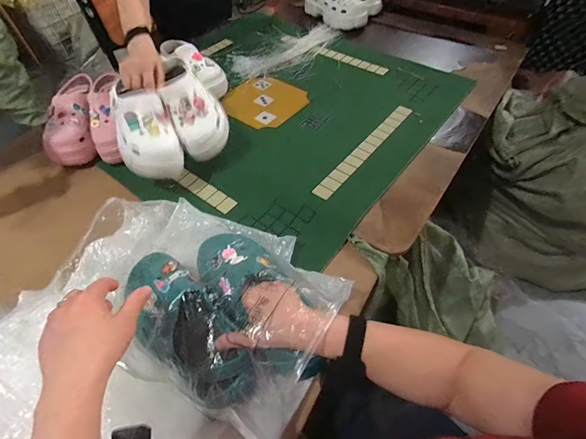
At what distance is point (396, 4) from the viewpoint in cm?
134.7

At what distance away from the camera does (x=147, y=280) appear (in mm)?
507

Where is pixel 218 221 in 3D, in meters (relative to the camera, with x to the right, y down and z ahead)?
(-0.142, 0.004, 0.629)

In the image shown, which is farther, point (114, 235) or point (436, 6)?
point (436, 6)

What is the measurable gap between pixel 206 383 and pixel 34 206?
24.68 inches

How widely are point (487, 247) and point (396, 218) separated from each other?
0.902 meters

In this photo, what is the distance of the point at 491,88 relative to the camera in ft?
3.166

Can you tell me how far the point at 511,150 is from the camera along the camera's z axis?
3.286ft

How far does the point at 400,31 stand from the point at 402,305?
3.588 feet

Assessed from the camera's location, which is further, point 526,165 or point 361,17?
point 361,17

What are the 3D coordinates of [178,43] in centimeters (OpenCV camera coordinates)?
(-34.3, -52.7, 99.0)

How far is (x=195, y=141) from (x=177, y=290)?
1.143 ft

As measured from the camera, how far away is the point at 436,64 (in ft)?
3.958

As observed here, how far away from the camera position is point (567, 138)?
1001 mm

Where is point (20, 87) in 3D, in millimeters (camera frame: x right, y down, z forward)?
(-1645, -798, 2004)

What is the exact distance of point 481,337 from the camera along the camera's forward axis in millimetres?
1046

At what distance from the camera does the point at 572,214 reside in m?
1.037

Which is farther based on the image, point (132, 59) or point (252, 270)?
point (132, 59)

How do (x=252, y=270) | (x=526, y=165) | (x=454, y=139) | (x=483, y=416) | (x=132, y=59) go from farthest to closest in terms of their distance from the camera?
(x=526, y=165) → (x=454, y=139) → (x=132, y=59) → (x=252, y=270) → (x=483, y=416)

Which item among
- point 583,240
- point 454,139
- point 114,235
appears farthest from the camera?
point 583,240

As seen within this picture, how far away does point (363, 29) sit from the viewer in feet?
4.243

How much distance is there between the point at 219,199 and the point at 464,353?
0.547 meters

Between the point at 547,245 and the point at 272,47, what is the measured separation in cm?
123.8
